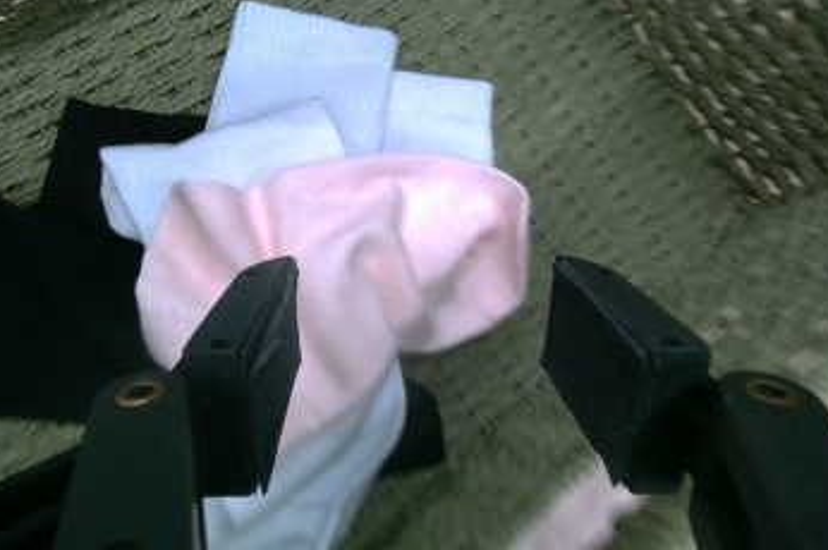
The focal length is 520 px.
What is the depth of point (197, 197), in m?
0.177
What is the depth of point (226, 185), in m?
0.184
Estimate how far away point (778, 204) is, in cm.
24.1
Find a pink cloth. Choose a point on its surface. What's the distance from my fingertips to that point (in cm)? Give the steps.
Where the fingertips would meet: pixel (417, 297), depth ~ 11.4 cm
Pink cloth: pixel (400, 228), depth ~ 19.9 cm
Forward = object depth - fingertip depth = 19.9 - 11.4 = 8.5 cm
Right of the fingertips ~ 0.1 cm
Down from the fingertips ~ -2.1 cm
Total distance = sqrt(forward**2 + right**2 + down**2) = sqrt(8.5**2 + 0.1**2 + (-2.1)**2) = 8.8 cm
